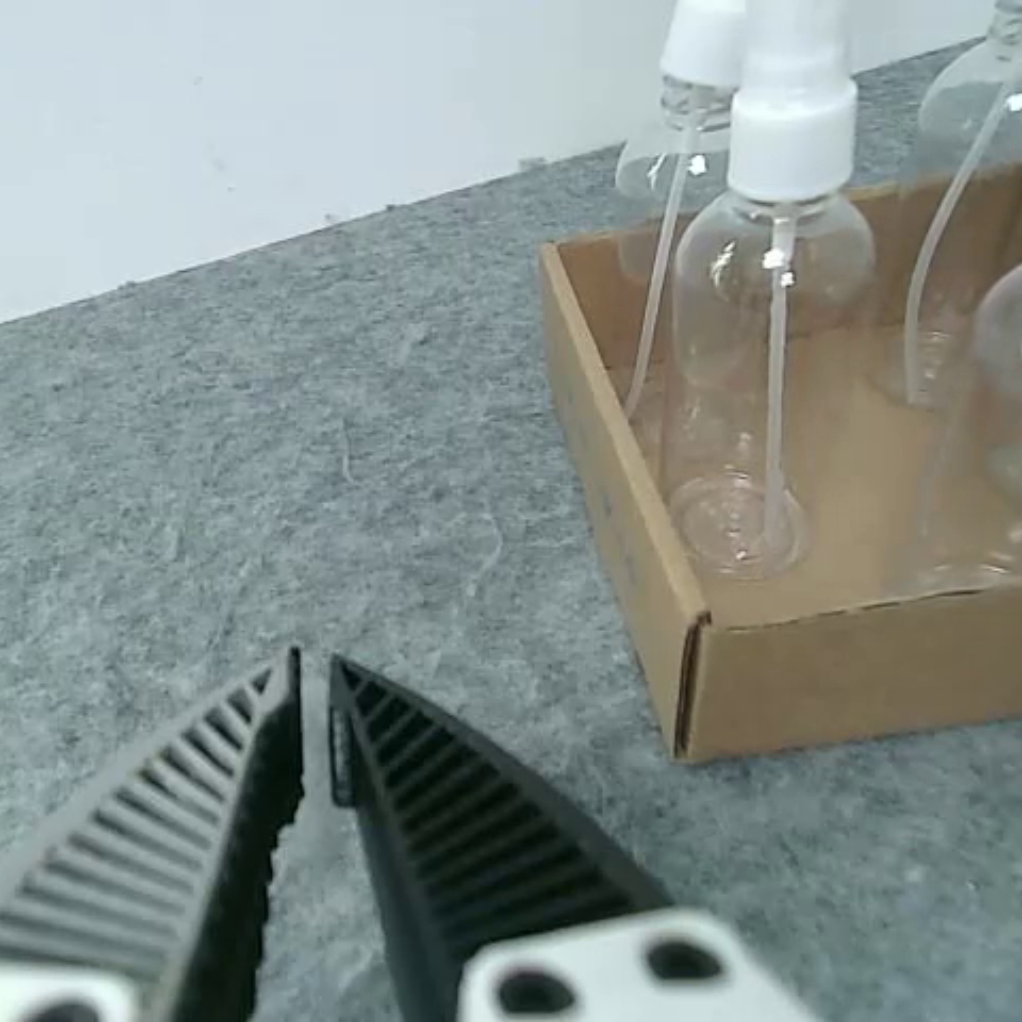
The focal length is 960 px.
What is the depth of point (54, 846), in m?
0.091
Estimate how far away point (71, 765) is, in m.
0.245
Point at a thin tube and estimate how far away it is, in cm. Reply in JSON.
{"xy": [688, 139], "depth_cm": 23.3}
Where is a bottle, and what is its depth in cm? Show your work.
Location: (778, 254)
Endpoints: (675, 261), (859, 307)
Apparent size = sqrt((859 - 675)^2 + (307 - 261)^2) = 190 px
Physical size ≈ 4.1 cm
Distance from the camera = focal length * physical size / apparent size = 960 * 4.1 / 190 = 20.7 cm
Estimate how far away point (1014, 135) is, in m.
0.245
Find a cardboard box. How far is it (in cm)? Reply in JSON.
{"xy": [801, 658], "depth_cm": 19.2}
